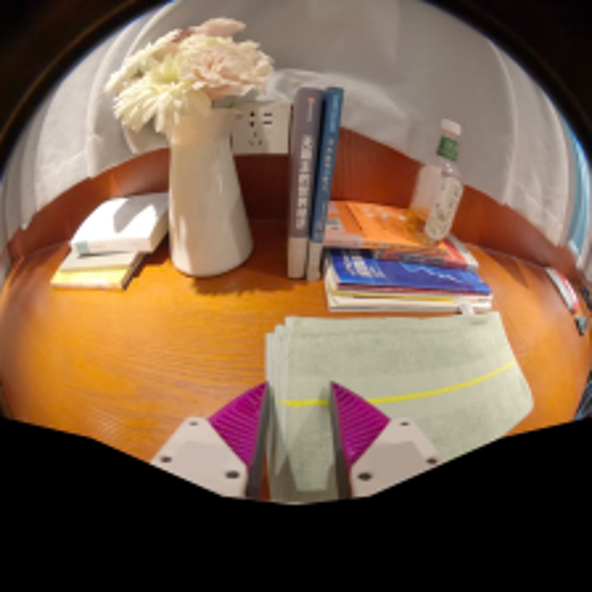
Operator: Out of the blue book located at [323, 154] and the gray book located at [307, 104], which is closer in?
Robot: The gray book.
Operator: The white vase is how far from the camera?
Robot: Roughly 0.273 meters.
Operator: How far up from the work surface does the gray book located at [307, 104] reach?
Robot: Roughly 0.226 meters.
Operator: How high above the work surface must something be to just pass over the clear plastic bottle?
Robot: Roughly 0.237 meters.
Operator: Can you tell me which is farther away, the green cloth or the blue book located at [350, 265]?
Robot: The blue book.
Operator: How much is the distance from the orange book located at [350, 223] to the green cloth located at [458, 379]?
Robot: Roughly 0.263 meters.
